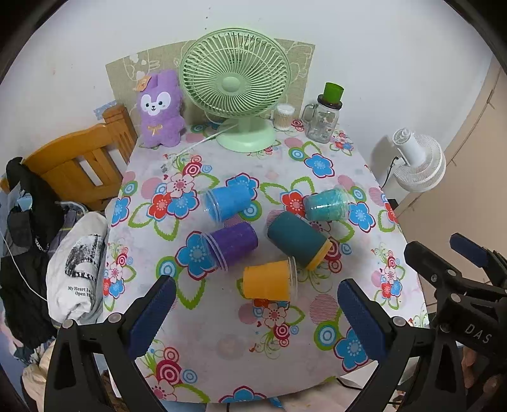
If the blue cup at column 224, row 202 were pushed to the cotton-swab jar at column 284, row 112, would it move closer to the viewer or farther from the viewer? farther
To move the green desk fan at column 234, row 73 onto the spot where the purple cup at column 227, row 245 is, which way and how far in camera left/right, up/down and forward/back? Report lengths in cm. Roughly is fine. 1 to the left, 30 down, 3 forward
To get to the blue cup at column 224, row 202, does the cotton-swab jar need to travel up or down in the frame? down
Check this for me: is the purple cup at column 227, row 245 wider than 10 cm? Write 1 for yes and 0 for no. 0
